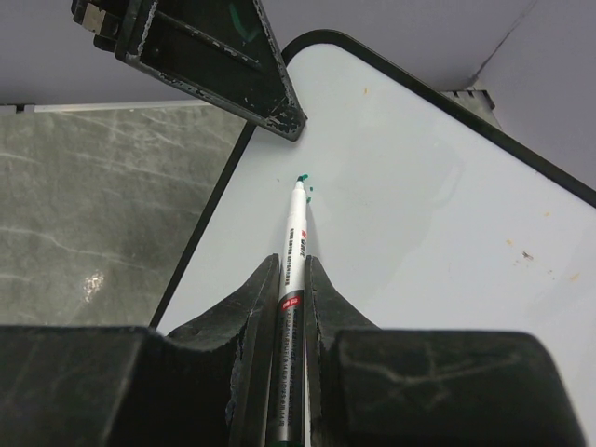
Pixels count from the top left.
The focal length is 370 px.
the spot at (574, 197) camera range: 6.4 in.
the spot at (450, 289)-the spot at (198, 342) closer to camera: The spot at (198, 342).
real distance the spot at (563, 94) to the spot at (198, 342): 22.6 in.
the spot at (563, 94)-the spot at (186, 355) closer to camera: The spot at (186, 355).
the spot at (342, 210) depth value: 7.8 in.
